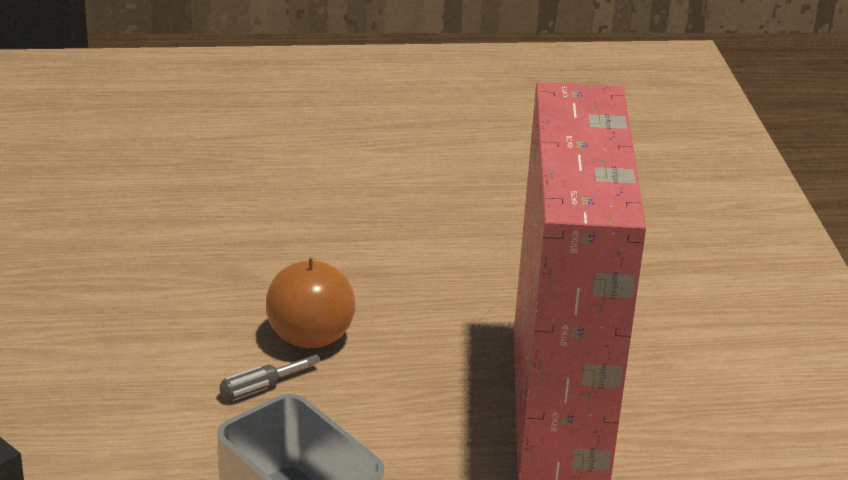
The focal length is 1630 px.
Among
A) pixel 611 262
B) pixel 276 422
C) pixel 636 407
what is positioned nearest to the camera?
pixel 611 262

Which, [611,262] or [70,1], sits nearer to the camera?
[611,262]

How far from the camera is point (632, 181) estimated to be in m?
1.003

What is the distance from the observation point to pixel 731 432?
3.724 feet

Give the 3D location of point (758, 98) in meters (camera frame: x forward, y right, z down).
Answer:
(3.539, 0.727, -0.308)

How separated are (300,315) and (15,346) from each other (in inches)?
8.32

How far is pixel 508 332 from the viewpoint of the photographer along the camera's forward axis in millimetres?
1223

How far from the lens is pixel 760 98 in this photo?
3540mm

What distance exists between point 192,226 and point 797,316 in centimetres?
48.7

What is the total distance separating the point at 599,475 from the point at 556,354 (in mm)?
103

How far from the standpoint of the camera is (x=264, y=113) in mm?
1491

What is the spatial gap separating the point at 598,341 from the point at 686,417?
17.3 centimetres

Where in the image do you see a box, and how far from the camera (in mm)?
(576, 282), 982 mm

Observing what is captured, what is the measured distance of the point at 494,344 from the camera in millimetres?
1209

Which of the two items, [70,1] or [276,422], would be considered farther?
[70,1]

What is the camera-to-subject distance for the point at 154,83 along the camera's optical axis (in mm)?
1531

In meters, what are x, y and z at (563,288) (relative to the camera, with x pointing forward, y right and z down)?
(0.985, 0.084, 0.029)

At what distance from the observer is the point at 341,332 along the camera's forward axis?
1179 millimetres
